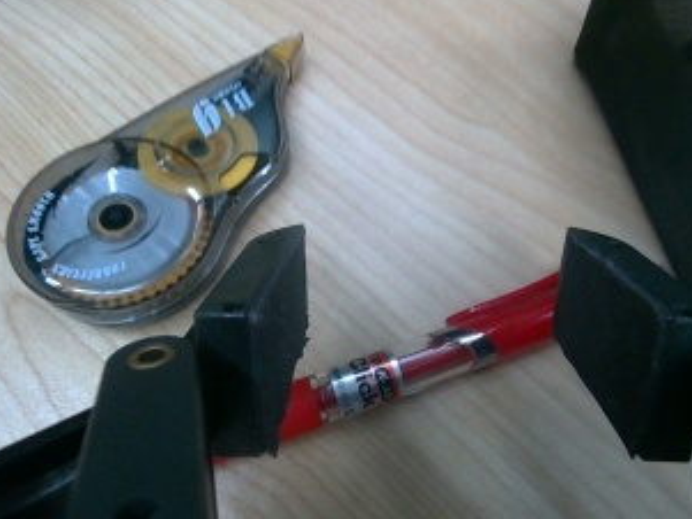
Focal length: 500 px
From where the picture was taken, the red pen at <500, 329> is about 4.8 in away.
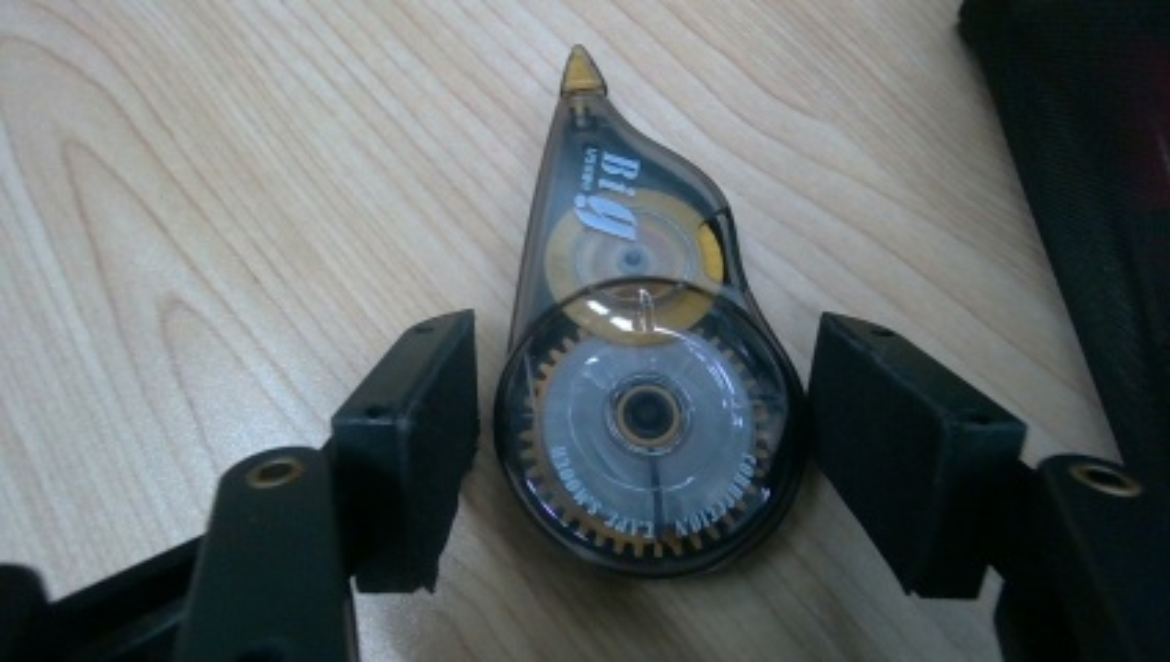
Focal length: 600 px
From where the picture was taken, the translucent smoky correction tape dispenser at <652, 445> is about 3.2 in away.
